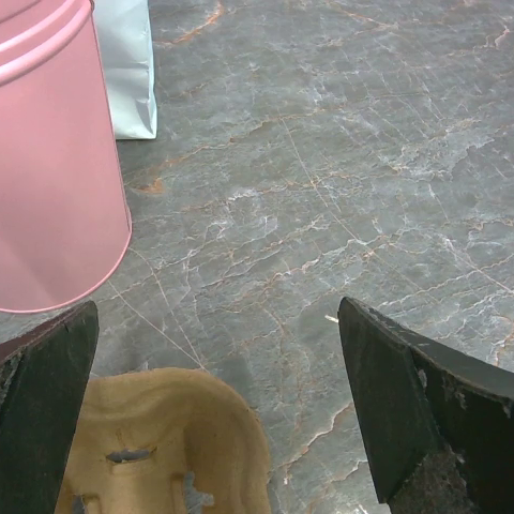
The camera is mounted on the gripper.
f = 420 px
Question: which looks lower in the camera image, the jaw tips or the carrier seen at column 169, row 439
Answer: The carrier seen at column 169, row 439.

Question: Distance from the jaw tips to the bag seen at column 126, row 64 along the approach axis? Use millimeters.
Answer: About 155 mm.

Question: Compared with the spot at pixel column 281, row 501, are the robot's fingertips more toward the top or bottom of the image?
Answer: Top.

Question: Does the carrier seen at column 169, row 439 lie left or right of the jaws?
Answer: Left.

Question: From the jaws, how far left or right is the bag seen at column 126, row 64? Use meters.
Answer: Left by 0.053 m.

